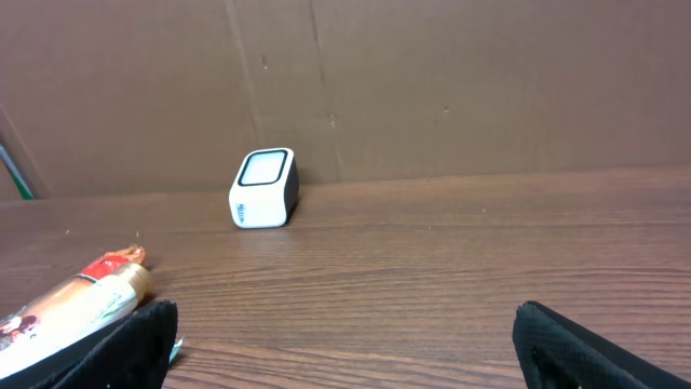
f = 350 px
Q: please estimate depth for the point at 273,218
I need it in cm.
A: 53.1
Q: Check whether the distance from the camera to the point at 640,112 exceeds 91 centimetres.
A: no
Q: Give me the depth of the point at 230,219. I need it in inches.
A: 23.2
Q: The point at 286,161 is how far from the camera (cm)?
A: 56.6
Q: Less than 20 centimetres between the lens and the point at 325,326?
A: no
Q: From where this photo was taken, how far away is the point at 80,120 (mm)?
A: 758
